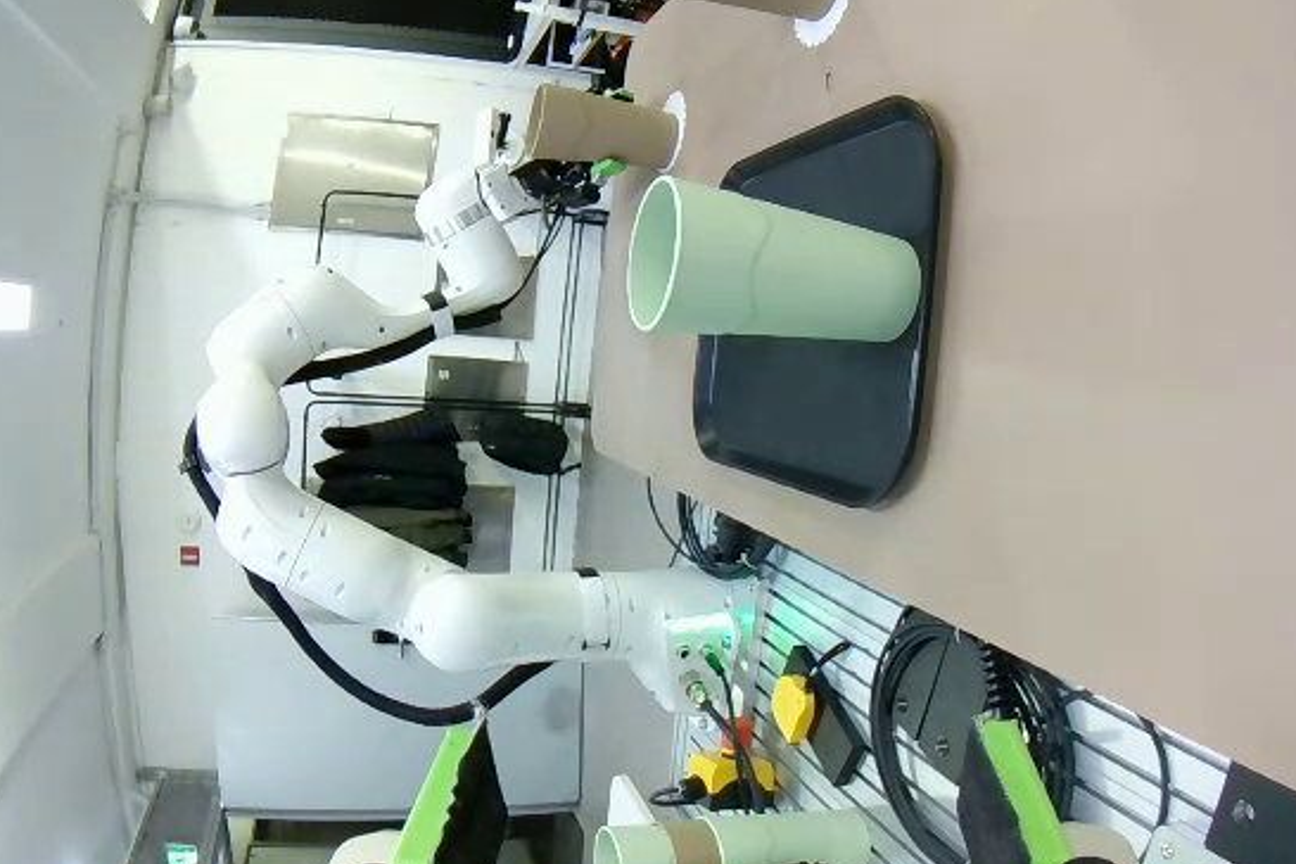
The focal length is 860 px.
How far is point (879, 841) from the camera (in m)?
0.764
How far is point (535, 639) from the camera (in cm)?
96.1
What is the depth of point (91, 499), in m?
3.355
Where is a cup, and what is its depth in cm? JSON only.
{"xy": [722, 259], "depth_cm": 43.4}
